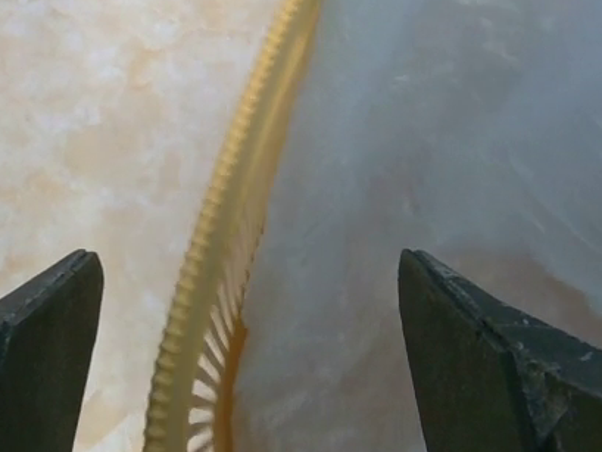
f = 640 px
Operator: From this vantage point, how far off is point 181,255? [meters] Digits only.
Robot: 0.420
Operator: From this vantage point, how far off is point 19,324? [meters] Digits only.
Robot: 0.098
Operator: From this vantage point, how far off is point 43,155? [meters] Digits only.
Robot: 0.424
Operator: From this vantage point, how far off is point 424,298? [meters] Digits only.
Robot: 0.133
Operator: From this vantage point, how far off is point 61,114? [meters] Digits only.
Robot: 0.434
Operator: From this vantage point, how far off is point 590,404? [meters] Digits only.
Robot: 0.071
